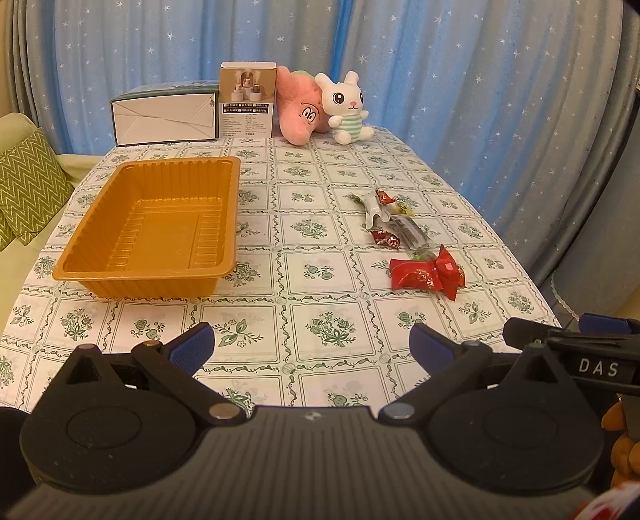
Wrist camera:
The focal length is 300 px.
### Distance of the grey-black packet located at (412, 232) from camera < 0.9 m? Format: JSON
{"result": true}

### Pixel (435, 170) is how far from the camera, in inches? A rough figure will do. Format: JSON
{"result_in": 41}

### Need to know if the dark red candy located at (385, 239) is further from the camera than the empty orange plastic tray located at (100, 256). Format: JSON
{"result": true}

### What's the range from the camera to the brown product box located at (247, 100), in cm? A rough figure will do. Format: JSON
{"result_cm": 63}

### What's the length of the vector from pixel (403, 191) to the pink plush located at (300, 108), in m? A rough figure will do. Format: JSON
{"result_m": 0.33}

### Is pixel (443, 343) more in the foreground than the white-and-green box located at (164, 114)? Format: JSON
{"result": true}

